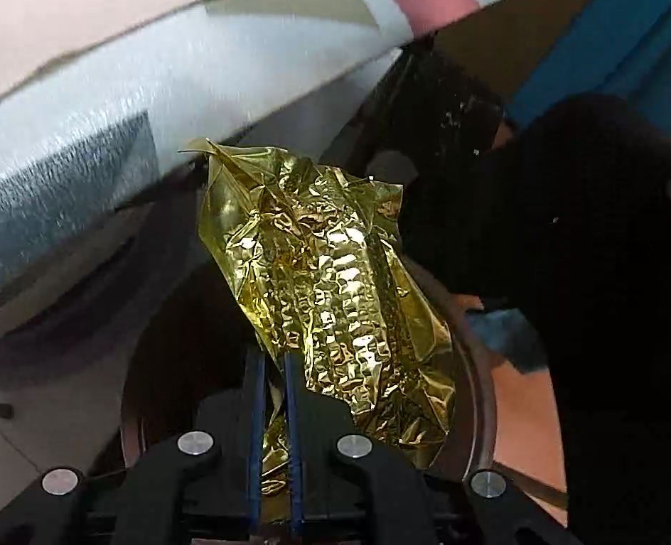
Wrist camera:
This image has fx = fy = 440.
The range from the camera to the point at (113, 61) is 13.9 cm.
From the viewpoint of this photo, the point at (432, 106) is 91.5 cm away.
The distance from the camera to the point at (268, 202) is 13.0 cm.
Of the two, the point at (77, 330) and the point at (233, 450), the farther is the point at (77, 330).
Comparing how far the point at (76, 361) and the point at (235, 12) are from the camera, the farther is the point at (76, 361).
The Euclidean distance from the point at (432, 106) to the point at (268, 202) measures 89.2 cm.
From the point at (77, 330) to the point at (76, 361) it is 3.9 cm.
